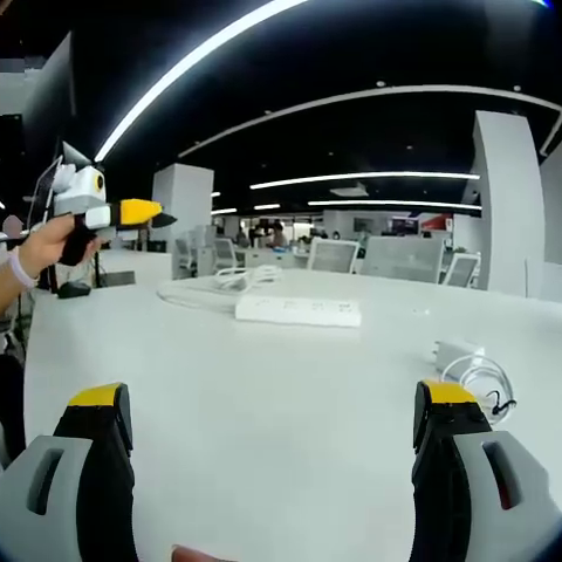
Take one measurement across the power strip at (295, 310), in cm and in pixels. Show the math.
Actual size: about 20.7 cm
Opposite edges: (235, 307), (359, 314)
Size in pixels = sqrt((359 - 235)^2 + (314 - 307)^2) = 124 px
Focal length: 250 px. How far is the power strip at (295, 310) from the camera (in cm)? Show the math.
Distance = focal length * actual size / size in pixels = 250 * 20.7 / 124 = 41.7 cm
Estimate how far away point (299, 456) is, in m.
0.129
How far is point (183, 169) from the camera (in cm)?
463.4
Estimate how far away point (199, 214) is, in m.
4.986
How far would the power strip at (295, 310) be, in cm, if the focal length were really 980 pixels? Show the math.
Distance = focal length * actual size / size in pixels = 980 * 20.7 / 124 = 163.6 cm
